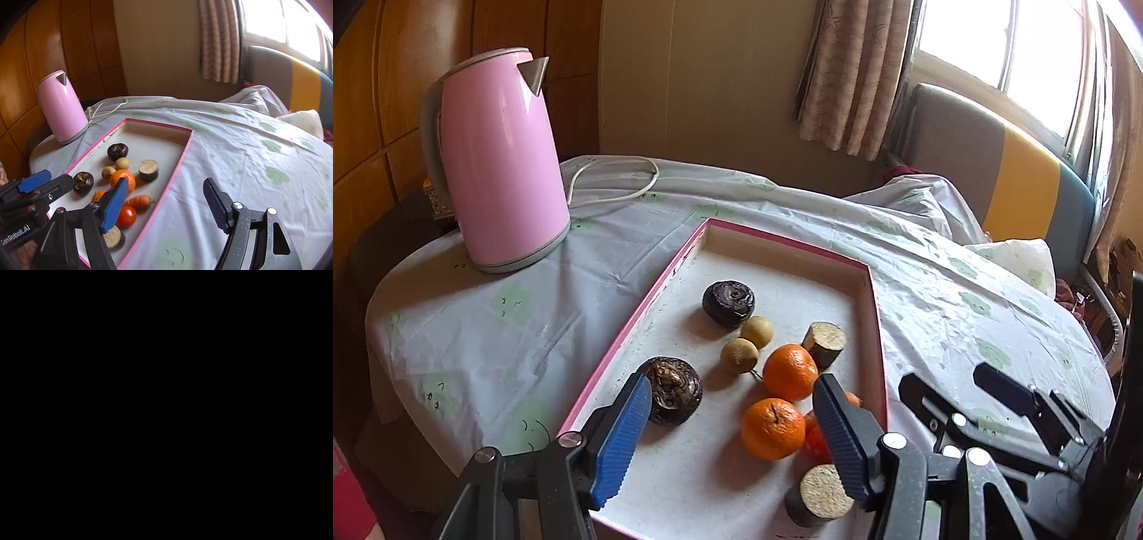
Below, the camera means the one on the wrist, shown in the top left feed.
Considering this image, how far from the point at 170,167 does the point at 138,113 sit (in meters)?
0.250

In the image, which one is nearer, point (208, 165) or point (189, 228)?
point (189, 228)

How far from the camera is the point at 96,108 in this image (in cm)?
52.5

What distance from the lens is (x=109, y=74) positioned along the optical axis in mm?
1272

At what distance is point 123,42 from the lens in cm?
118.1

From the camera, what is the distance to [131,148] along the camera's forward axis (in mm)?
277

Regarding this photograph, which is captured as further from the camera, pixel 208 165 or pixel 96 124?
pixel 96 124

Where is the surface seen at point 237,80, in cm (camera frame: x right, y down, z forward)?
(61.6, -54.8, 86.4)

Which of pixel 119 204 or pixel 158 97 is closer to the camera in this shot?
pixel 119 204

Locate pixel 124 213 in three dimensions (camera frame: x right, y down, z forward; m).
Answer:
(-0.053, 0.088, 0.142)

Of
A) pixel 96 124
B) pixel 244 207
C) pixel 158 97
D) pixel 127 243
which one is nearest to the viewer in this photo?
pixel 244 207

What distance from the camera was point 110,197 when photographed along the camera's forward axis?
0.082 meters

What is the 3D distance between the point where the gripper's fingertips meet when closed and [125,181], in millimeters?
42

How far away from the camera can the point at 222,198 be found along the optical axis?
8.1 cm

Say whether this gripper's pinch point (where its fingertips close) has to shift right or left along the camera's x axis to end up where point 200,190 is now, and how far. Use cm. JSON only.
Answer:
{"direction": "right", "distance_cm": 5.5}

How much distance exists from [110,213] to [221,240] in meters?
0.145

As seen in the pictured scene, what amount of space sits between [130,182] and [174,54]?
133.6 centimetres

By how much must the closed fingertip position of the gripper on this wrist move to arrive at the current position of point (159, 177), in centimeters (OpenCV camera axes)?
(-1.1, 1.9, 8.6)

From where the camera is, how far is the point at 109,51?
113.8 centimetres

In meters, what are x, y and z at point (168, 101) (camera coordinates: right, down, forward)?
(0.010, -0.153, 0.430)

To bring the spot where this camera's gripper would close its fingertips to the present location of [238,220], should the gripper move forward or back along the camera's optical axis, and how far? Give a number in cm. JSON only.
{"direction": "back", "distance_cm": 7.2}

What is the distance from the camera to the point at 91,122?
422 millimetres

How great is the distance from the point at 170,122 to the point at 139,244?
0.294 metres

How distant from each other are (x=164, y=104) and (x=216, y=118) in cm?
18.2

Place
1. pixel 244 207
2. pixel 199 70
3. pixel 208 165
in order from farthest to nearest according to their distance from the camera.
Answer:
pixel 199 70, pixel 208 165, pixel 244 207

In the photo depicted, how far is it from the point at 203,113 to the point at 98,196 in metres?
0.346

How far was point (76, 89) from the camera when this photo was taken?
946 mm
